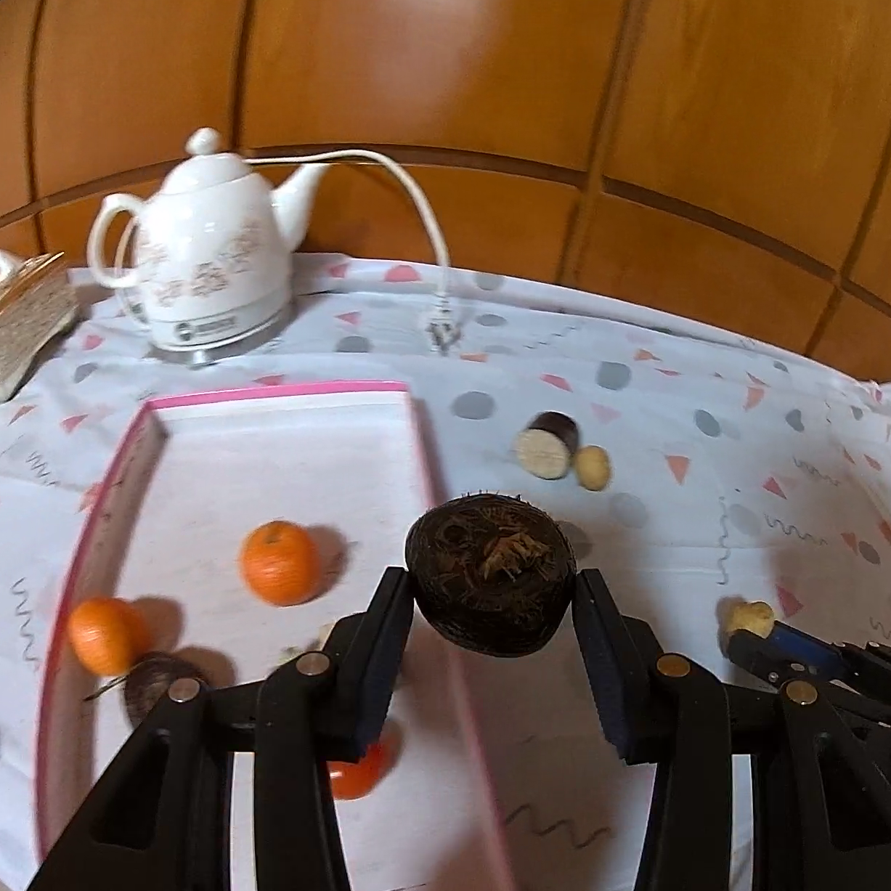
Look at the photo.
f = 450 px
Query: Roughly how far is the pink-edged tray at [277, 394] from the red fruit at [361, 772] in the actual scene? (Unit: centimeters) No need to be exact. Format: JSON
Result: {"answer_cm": 23}
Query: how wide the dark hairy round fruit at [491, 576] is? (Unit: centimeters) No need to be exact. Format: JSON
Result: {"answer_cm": 4}
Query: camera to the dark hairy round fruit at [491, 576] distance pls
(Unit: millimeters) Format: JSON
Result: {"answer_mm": 113}
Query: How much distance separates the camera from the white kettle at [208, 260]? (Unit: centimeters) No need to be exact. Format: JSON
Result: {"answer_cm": 27}
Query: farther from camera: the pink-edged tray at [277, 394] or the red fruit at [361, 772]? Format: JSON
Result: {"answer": "pink-edged tray"}
